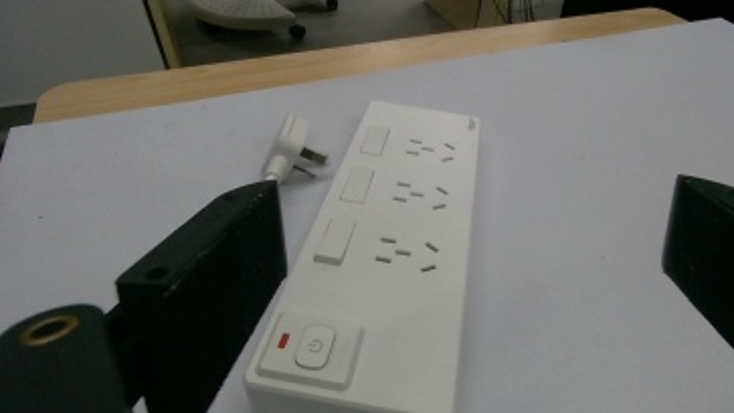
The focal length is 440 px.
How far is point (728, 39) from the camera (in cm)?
56.8
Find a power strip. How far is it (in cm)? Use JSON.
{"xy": [354, 355], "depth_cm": 18.4}
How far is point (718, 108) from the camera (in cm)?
42.7
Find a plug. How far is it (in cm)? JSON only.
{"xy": [290, 148], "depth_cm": 27.4}
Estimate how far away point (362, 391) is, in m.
0.17
